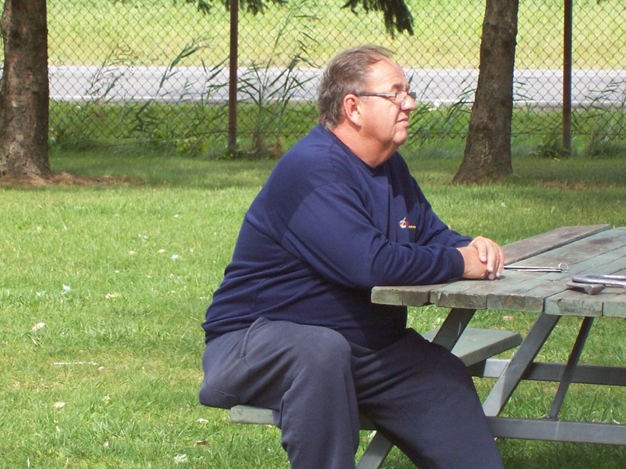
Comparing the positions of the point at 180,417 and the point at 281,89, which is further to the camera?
the point at 281,89

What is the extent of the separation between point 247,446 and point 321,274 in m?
1.67

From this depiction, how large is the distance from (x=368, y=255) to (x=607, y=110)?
18.8 m

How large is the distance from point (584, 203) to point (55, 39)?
94.8ft

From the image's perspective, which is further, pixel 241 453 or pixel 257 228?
pixel 241 453

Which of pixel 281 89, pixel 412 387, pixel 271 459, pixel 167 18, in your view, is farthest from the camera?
pixel 167 18

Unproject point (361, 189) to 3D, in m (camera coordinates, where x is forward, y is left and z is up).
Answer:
(5.77, -0.14, 0.13)

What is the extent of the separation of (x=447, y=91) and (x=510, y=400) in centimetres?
2841

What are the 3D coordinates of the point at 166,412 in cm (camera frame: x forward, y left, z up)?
(773, 56, -68)

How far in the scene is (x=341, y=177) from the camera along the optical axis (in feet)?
18.5

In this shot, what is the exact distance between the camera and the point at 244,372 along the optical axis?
5531 millimetres

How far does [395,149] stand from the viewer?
602cm

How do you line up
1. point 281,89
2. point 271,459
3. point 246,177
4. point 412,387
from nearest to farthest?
point 412,387, point 271,459, point 246,177, point 281,89

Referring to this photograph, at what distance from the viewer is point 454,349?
6809mm

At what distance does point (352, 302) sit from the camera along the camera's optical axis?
568 centimetres

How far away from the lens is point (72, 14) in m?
48.0

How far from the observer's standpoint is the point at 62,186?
17.8 metres

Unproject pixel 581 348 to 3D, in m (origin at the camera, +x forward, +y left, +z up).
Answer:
(6.74, -0.89, -0.38)

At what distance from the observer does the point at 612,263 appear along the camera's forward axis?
5.88 meters

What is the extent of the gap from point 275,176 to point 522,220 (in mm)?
8485

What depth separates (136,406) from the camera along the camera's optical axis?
7805 millimetres

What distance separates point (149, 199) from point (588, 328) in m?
9.64

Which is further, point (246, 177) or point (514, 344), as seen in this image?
point (246, 177)
